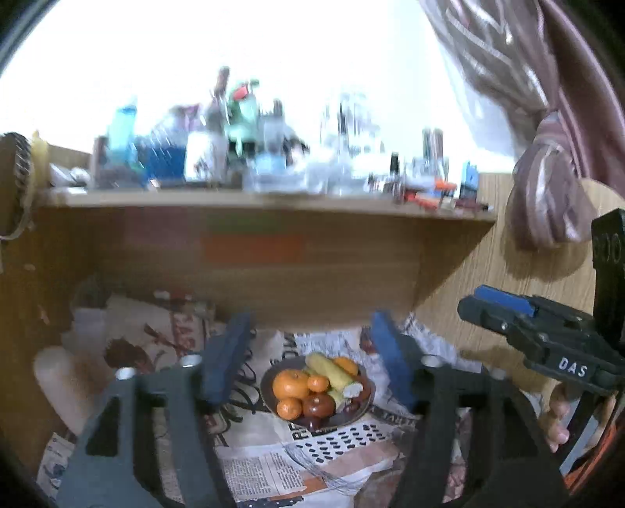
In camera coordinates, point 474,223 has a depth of 412 millimeters.
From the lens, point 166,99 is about 345 millimeters away.
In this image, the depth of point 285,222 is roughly 467 millimeters.
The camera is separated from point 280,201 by 242 millimeters.
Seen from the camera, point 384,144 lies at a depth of 504 millimeters.
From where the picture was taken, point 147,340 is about 304 millimeters away.
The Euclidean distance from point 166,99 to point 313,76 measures 315 millimeters.
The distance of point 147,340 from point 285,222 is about 340 millimeters.
